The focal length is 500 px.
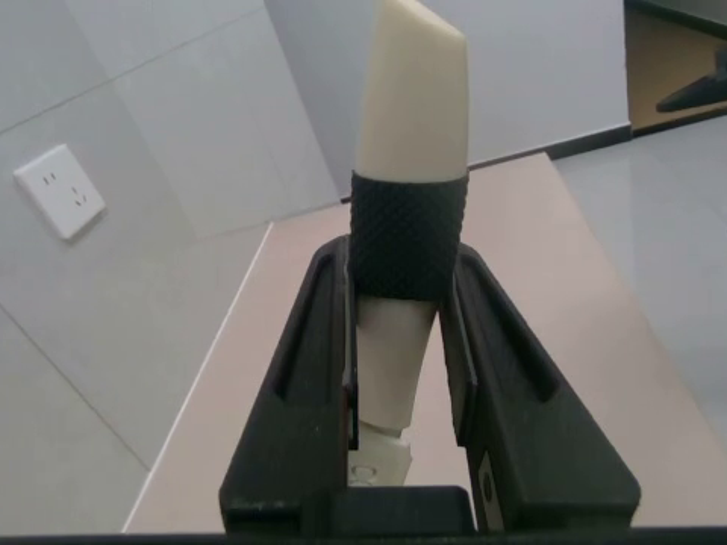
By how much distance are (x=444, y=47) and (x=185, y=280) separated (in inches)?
29.49

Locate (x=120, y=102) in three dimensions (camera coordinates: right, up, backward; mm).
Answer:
(-350, 245, -707)

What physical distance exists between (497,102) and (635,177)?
2.363 ft

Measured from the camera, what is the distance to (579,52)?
226.1 centimetres

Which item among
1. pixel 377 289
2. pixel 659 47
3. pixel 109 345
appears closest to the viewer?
pixel 377 289

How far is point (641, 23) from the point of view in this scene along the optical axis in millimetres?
3911

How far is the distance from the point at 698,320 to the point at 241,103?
1.465 m

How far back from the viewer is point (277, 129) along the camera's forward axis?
1333 millimetres

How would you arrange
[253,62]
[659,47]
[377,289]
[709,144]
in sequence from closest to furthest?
[377,289], [253,62], [709,144], [659,47]

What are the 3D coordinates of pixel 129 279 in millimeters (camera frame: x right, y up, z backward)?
(-310, -10, -649)

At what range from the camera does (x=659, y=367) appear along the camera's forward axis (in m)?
0.514

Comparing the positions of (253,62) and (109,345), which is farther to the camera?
(253,62)

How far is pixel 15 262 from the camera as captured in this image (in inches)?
19.42

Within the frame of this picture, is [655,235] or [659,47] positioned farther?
[659,47]

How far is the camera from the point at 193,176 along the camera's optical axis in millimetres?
862

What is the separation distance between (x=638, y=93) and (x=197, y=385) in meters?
2.938

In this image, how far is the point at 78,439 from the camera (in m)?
0.520

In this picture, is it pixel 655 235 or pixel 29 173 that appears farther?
pixel 655 235

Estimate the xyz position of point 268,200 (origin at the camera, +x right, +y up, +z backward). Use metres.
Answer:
(-0.225, 0.170, -1.176)

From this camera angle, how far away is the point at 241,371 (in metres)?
0.729

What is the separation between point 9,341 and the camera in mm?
471

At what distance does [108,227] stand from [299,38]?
1768mm

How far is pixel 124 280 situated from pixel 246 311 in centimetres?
26.1
